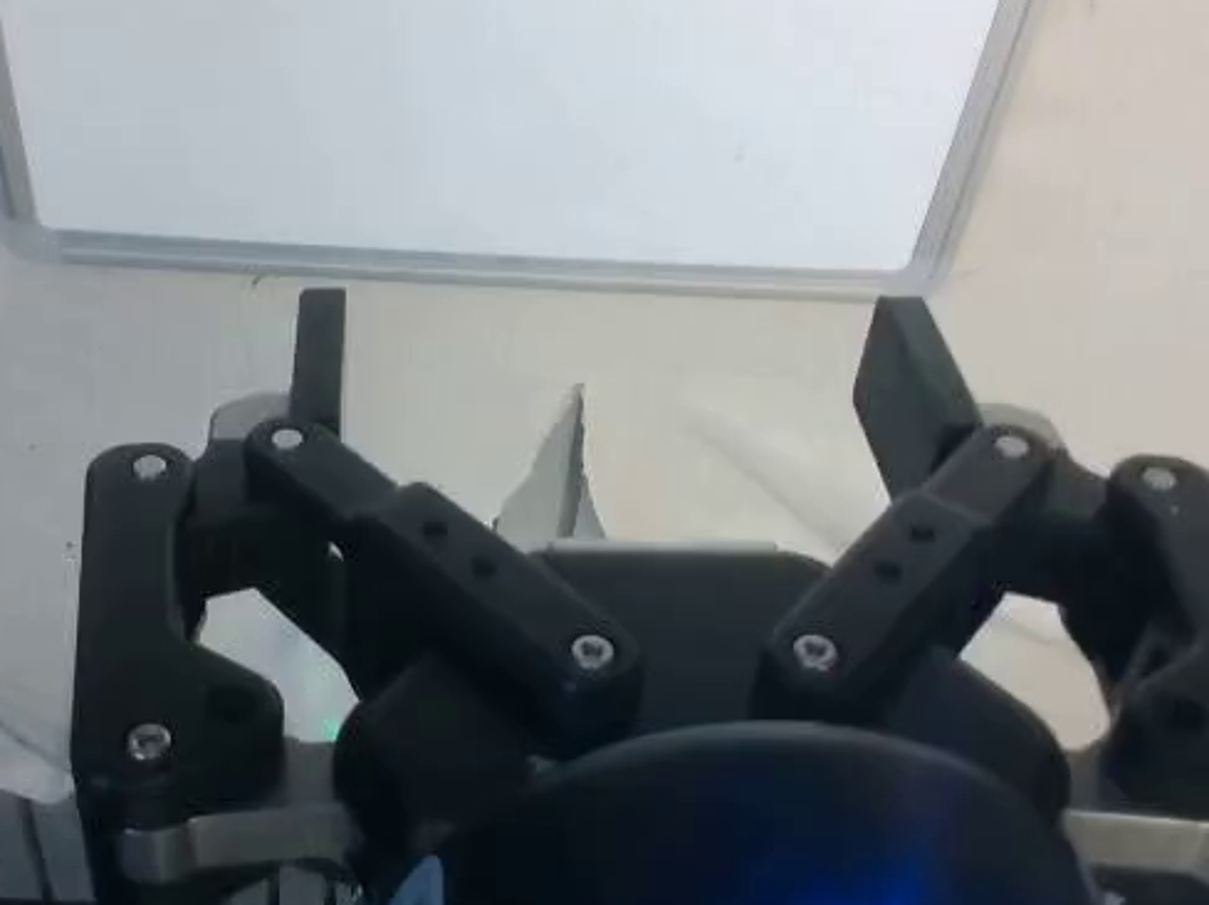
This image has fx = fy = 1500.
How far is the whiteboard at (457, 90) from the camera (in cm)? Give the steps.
Real size ≈ 36.4 cm
Edges: (13, 90), (967, 90)
Size in the image = 967 - 13 = 954 px
Depth = focal length · real size / size in the image = 1500 · 36.4 / 954 = 57.2 cm
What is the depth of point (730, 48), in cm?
56.4
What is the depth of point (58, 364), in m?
0.688
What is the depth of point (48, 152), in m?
0.601
